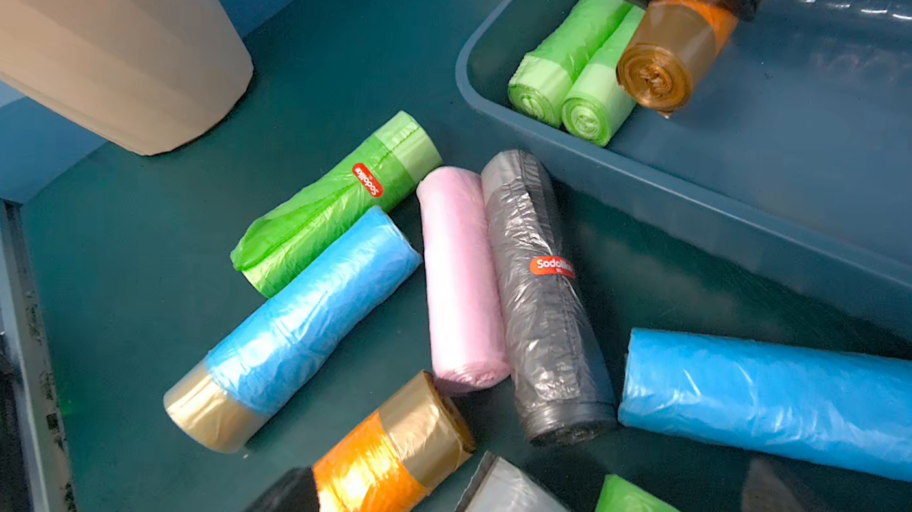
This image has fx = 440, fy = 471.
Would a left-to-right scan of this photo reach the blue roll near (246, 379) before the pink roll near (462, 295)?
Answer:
Yes.
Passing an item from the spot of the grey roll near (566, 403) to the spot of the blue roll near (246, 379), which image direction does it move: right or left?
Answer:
Left.
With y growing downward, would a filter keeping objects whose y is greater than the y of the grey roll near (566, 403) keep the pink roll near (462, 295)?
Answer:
No.
